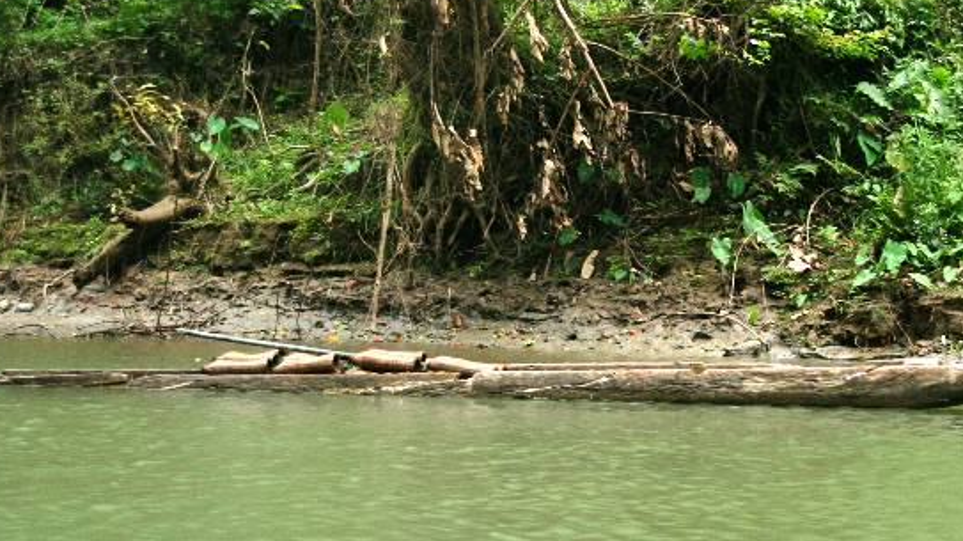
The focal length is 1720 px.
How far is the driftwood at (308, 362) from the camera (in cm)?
1003.9
